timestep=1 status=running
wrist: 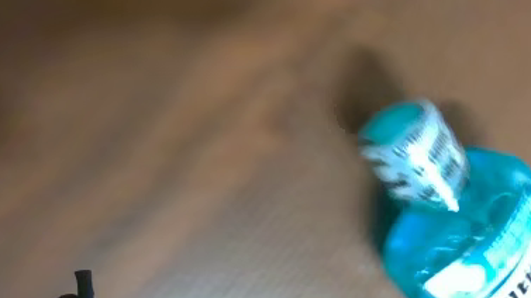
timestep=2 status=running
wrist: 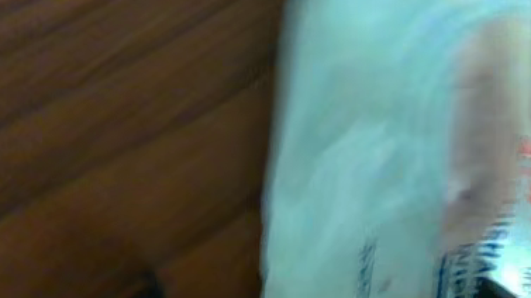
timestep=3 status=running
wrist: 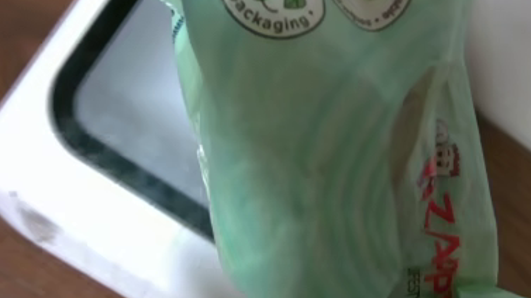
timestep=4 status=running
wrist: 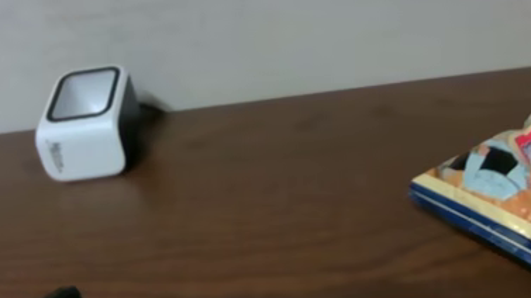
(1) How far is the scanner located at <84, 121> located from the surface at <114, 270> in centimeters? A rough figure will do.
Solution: 19
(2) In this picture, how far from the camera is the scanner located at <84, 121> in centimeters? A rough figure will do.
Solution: 50
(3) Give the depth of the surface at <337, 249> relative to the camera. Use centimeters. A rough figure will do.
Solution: 35
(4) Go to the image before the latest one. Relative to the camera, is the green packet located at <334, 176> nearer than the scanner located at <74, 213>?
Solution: Yes.
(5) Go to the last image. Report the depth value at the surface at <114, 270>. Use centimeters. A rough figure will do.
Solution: 38
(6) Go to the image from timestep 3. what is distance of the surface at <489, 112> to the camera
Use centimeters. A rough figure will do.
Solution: 22
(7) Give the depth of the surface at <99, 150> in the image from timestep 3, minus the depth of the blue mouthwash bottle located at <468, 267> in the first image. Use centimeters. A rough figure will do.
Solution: -7
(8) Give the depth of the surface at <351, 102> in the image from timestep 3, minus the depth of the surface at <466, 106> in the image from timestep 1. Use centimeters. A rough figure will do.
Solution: -15
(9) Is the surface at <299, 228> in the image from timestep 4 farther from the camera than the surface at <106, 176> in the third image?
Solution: Yes.
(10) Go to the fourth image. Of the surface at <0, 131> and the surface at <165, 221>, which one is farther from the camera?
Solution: surface at <0, 131>
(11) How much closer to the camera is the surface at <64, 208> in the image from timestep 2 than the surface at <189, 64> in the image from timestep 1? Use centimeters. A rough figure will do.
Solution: 8
